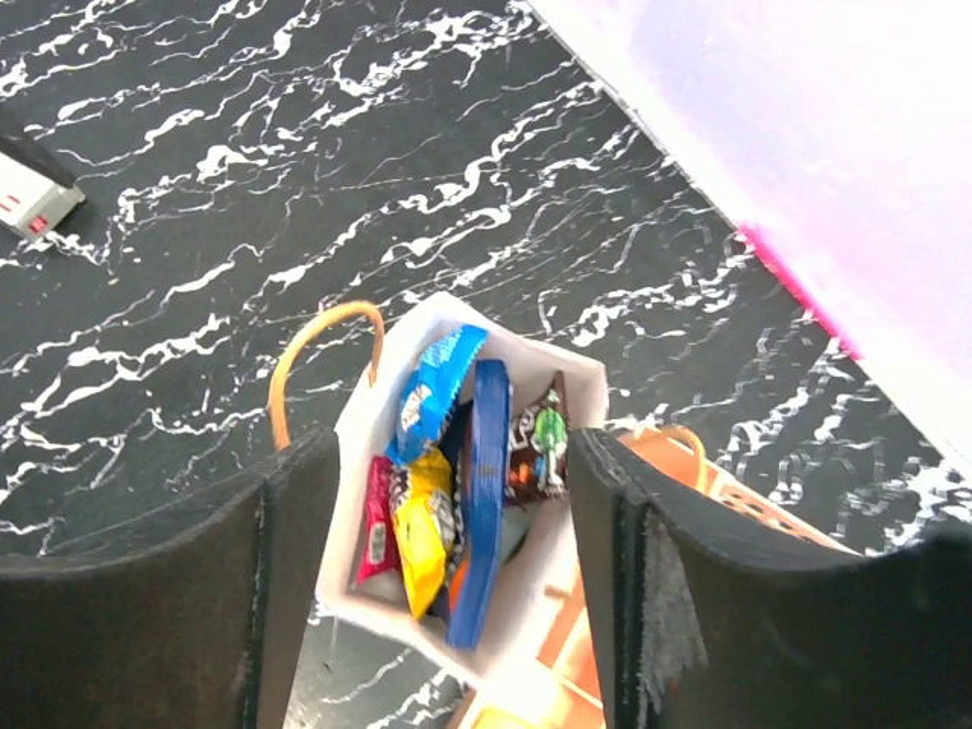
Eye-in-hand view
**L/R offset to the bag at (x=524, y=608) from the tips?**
Right 1.0 inches

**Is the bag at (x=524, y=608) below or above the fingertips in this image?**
Below

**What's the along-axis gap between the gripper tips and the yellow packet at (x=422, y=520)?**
Roughly 2.3 inches

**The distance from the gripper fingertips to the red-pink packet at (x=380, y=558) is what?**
Roughly 9.1 inches

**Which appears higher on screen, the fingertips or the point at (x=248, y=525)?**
The fingertips

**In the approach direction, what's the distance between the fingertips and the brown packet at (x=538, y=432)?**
Roughly 3.1 inches

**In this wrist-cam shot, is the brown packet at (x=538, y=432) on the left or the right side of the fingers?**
Right

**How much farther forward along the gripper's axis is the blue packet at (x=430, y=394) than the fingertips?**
Roughly 3.5 inches

